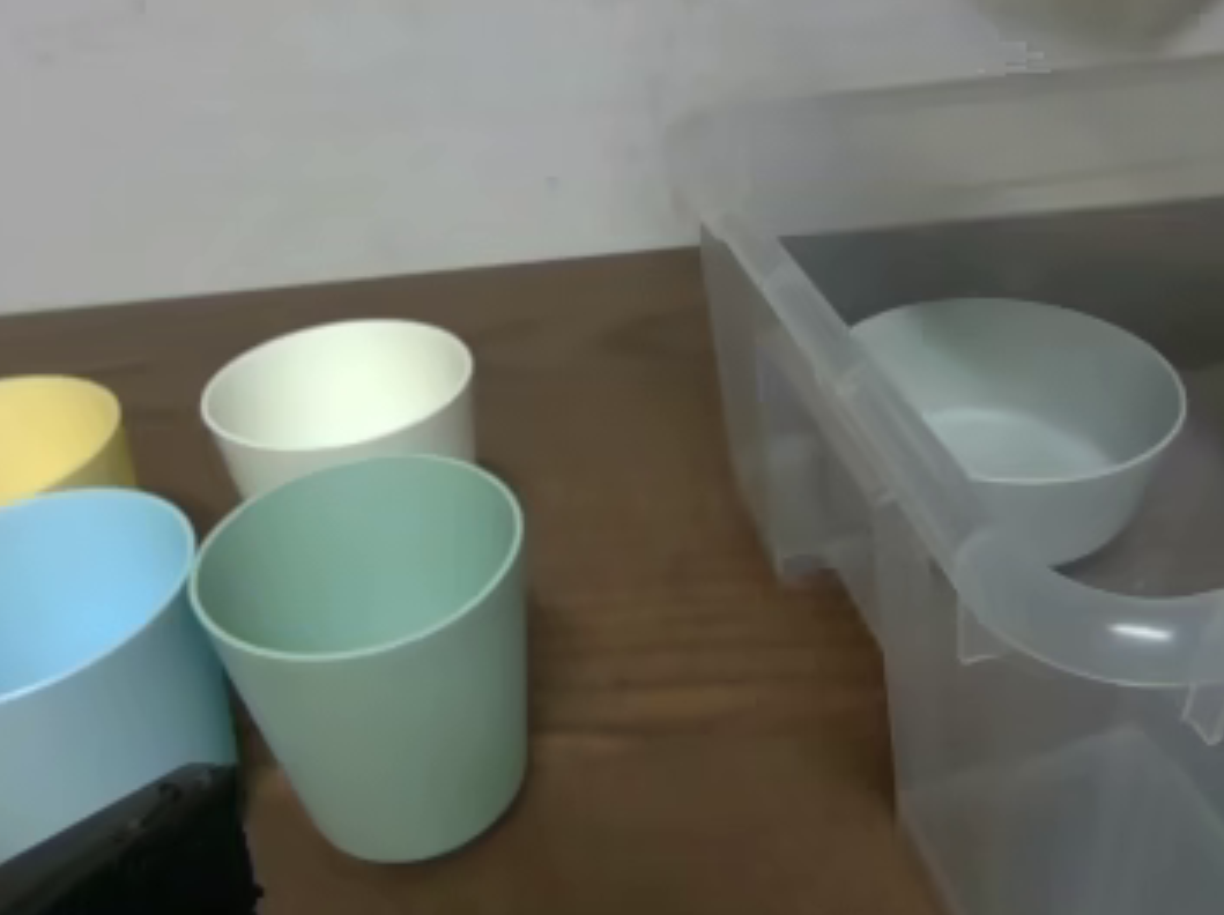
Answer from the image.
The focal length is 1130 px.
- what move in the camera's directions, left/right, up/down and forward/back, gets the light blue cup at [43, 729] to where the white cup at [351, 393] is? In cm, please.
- 2.0 centimeters to the right; 7.4 centimeters up; 12.8 centimeters forward
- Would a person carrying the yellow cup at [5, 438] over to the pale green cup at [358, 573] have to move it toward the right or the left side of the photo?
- right
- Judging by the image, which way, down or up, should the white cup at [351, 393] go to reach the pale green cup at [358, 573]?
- down
